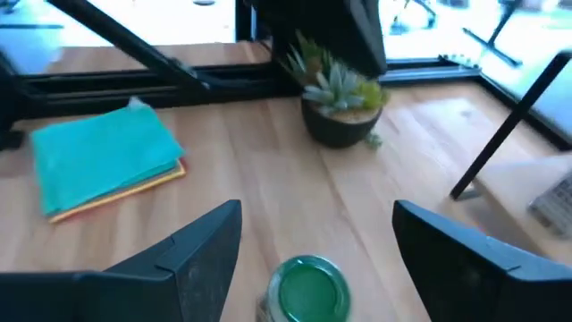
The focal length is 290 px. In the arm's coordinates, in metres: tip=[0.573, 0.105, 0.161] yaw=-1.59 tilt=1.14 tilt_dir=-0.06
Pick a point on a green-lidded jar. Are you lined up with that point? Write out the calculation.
Green-lidded jar: pixel (311, 288)
Where the gripper would land if it went straight down: (299, 280)
Gap right in the image ≈ 0.007 m
Gap up in the image ≈ -0.004 m
Image right, in the arm's axes = (cos(yaw), sin(yaw)) = (cos(-1.59), sin(-1.59)) = (-0.019, -1.000)
Image up, in the arm's axes = (-sin(yaw), cos(yaw)) = (1.000, -0.019)
Move = gap right · image right + gap up · image up = 0.007 · (-0.019, -1.000) + (-0.004) · (1.000, -0.019) = (-0.004, -0.007) m
Goal = tip + move = (0.573, 0.105) + (-0.004, -0.007) = (0.569, 0.098) m
Distance to move = √((-0.004)² + (-0.007)²) = 0.008 m
Lined up (within 0.02 m)? 0.008 < 0.02, so yes
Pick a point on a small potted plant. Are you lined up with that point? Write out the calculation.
Small potted plant: pixel (338, 102)
Where the gripper would land if it went straight down: (299, 280)
Gap right in the image ≈ 0.051 m
Gap up in the image ≈ 0.217 m
Image right, in the arm's axes = (cos(yaw), sin(yaw)) = (cos(-1.59), sin(-1.59)) = (-0.019, -1.000)
Image up, in the arm's axes = (-sin(yaw), cos(yaw)) = (1.000, -0.019)
Move = gap right · image right + gap up · image up = 0.051 · (-0.019, -1.000) + 0.217 · (1.000, -0.019) = (0.216, -0.055) m
Goal = tip + move = (0.573, 0.105) + (0.216, -0.055) = (0.789, 0.050) m
Distance to move = √(0.216² + (-0.055)²) = 0.223 m
Lined up (within 0.02 m)? 0.223 ≥ 0.02, so no
